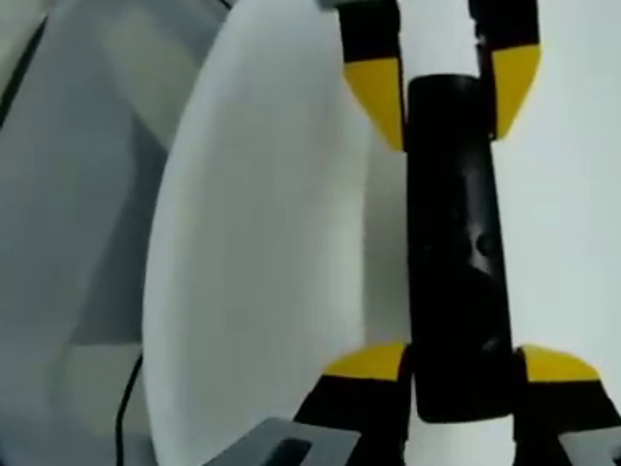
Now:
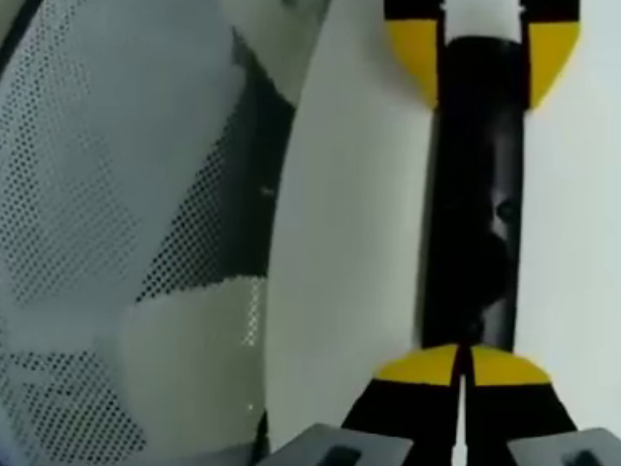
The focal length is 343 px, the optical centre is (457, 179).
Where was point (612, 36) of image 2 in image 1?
hidden
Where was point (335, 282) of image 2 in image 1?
[177, 293]
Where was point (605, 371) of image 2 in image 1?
hidden
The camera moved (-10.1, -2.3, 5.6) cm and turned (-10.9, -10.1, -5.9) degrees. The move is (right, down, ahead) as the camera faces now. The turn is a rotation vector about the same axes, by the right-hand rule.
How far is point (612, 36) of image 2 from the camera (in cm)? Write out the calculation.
Match in image 1: hidden, so can't triangulate
Depth ≈ 16.9 cm
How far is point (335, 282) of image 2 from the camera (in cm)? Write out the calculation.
Match in image 1: (177, 293)
Lens distortion: too large to triangulate
Depth ≈ 14.2 cm
